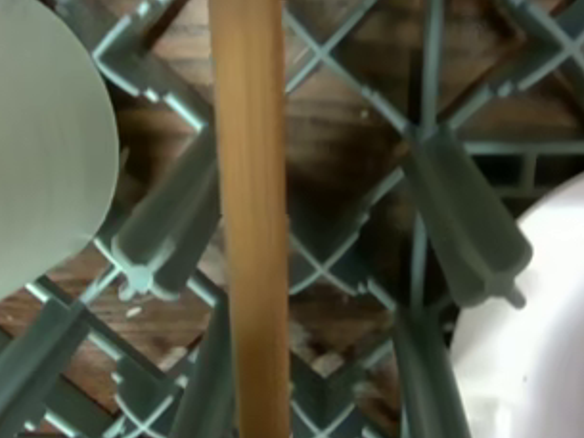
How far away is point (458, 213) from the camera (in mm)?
107

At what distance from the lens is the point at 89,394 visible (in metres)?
0.218

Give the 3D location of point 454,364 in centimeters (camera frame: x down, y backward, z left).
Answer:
(3.8, -16.2, -4.2)

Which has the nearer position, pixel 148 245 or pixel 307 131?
pixel 148 245

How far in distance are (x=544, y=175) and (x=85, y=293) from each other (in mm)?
135

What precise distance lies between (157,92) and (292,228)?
4.8 centimetres

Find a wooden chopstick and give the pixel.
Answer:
(246, 196)

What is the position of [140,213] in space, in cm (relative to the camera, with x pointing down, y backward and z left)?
(-0.1, -10.6, 2.6)

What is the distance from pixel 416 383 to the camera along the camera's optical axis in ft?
0.491

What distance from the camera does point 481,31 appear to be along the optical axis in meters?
0.163

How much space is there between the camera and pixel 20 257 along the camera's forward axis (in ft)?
0.393

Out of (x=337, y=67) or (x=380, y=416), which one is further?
(x=380, y=416)

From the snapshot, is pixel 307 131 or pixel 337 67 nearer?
pixel 337 67

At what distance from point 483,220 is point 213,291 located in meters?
0.102

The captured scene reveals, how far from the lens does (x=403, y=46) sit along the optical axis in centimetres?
16.6

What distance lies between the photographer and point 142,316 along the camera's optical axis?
207 millimetres

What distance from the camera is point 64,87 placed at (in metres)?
0.128

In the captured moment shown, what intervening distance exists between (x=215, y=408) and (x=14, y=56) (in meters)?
0.086
